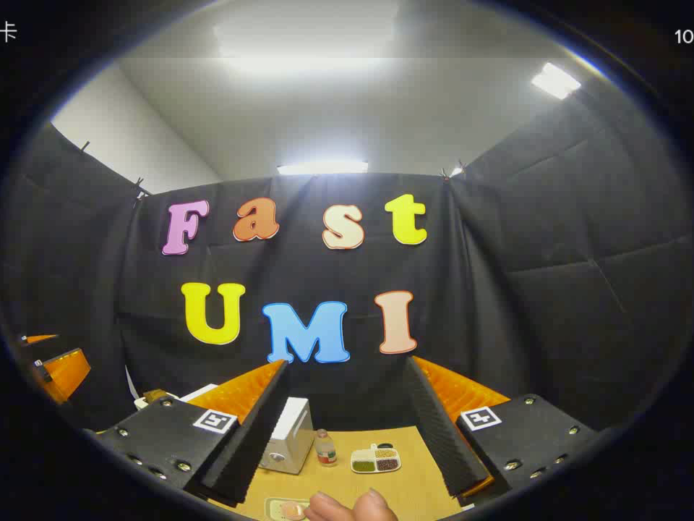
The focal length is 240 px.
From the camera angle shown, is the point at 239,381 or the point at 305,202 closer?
the point at 239,381

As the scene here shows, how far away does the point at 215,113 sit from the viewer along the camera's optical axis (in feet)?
4.791

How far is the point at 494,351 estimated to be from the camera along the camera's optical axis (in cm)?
64.5

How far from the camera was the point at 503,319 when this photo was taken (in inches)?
26.47

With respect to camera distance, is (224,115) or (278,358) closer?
(278,358)

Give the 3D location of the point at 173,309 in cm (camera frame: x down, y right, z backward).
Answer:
(23.7, -75.7, -77.9)

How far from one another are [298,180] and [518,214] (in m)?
0.946

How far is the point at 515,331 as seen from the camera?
610 millimetres

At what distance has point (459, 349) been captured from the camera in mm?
800

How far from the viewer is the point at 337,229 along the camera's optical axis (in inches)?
37.09

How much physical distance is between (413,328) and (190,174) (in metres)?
2.553

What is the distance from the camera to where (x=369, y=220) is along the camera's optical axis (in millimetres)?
969

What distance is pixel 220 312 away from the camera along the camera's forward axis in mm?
802

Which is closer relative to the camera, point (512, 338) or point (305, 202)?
point (512, 338)

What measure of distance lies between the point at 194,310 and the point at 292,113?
6.469ft

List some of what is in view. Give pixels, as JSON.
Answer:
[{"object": "small bottle", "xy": [326, 449]}, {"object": "microwave oven", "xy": [288, 438]}, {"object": "table", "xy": [417, 470]}]

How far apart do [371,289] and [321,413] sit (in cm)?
60.6

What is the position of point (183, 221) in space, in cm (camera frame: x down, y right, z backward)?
(-21.6, -77.4, -87.8)
